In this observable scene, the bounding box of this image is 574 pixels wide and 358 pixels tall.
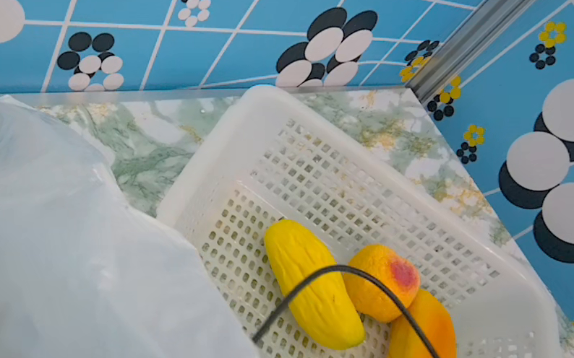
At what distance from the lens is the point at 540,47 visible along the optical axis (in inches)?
30.40

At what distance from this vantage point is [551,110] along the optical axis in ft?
2.536

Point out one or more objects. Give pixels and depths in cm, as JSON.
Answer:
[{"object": "white perforated basket", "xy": [375, 169], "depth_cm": 51.2}]

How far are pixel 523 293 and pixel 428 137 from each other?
29.9 cm

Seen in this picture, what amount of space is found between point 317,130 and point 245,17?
16.4 cm

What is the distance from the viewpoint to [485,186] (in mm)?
846

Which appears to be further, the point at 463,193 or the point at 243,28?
the point at 463,193

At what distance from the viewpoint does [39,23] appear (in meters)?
0.424

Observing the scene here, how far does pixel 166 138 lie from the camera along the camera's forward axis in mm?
526

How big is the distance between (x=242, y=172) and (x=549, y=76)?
476mm

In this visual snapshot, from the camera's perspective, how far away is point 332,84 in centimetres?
77.4

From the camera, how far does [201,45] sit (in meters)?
0.567

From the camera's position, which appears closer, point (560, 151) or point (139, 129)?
point (139, 129)

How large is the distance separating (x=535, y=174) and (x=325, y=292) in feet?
1.544

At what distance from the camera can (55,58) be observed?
46.6 centimetres

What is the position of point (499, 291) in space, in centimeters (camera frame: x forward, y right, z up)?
(54.8, 19.7, -10.4)

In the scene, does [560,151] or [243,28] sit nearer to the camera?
[243,28]

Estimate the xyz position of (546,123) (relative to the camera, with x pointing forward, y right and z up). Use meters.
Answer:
(0.778, 0.339, 0.071)
